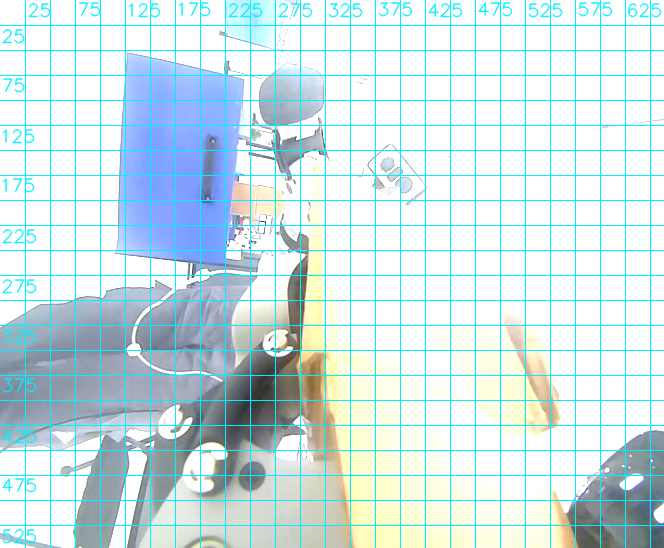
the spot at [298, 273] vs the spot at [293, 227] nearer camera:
The spot at [298, 273]
